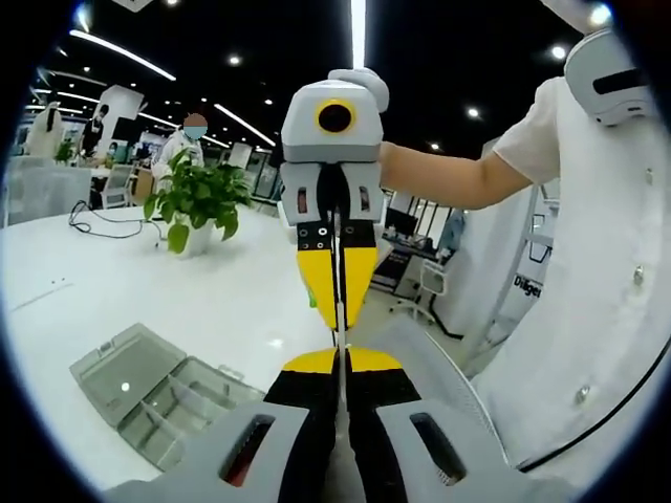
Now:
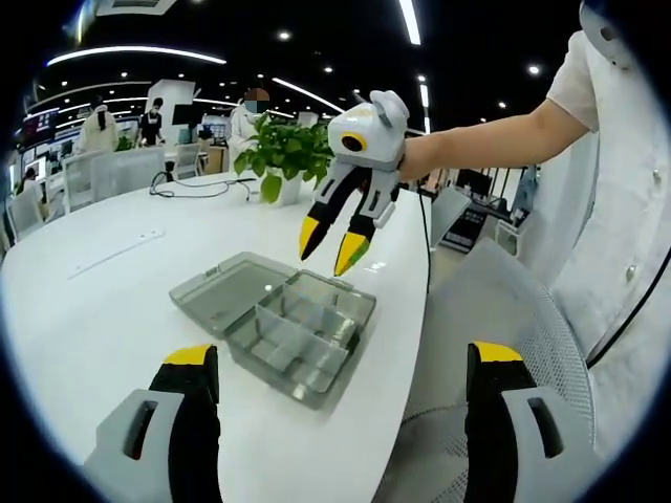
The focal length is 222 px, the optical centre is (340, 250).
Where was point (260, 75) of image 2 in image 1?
[204, 99]
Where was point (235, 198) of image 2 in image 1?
[145, 243]
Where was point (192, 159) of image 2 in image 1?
[123, 181]
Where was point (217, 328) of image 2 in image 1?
[111, 421]
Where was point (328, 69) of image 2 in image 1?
[269, 101]
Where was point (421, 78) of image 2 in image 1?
hidden
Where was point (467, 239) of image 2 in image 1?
[391, 279]
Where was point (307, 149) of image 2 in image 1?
[216, 196]
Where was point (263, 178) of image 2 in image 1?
[171, 226]
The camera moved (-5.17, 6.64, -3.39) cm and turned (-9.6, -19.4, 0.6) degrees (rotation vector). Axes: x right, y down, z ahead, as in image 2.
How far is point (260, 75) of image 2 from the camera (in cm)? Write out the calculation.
In image 1: (204, 99)
Lens distortion: too large to triangulate
Depth ≈ 362.1 cm
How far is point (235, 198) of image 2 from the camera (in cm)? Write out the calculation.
In image 1: (145, 243)
Lens distortion: too large to triangulate
Depth ≈ 70.9 cm
